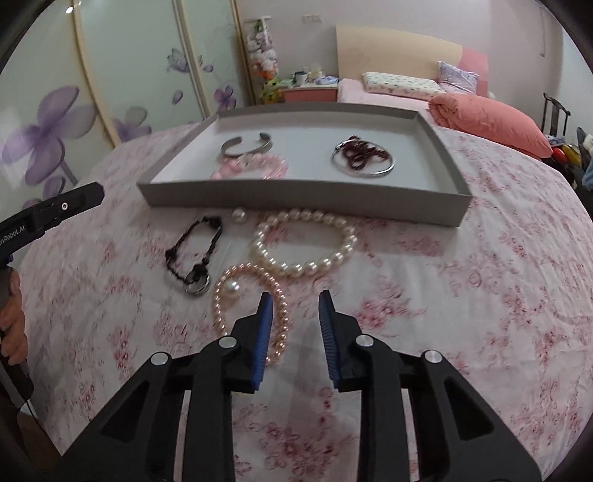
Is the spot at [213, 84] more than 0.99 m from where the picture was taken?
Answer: yes
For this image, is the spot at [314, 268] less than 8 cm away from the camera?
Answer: no
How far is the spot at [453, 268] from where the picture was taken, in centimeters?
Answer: Somewhere near 14 cm.
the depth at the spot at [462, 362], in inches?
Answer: Somewhere near 4 in.
